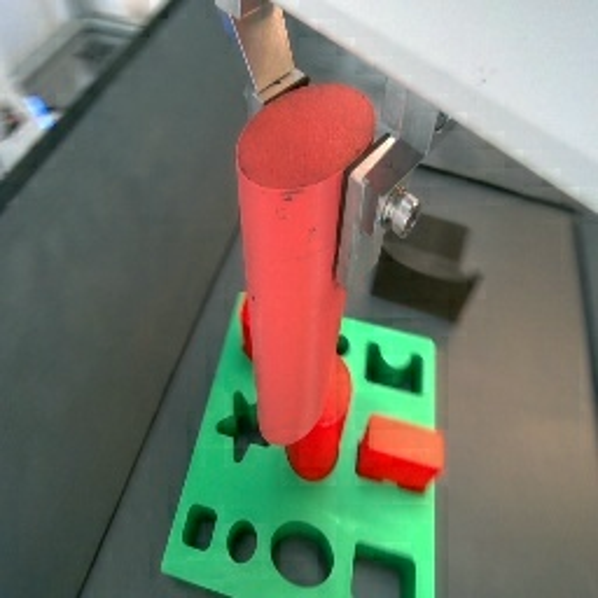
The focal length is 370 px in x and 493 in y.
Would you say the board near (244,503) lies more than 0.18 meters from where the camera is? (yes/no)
Yes.
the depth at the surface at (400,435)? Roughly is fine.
Approx. 0.31 meters.
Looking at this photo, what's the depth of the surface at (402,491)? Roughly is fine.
Approx. 0.34 meters.
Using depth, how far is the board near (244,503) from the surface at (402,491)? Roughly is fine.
Approx. 0.15 meters.
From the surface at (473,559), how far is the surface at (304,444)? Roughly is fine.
Approx. 0.21 meters.
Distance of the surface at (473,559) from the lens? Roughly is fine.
Approx. 0.36 meters.
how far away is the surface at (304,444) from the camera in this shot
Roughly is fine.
Approx. 0.29 meters.
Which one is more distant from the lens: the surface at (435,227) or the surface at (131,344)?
The surface at (435,227).
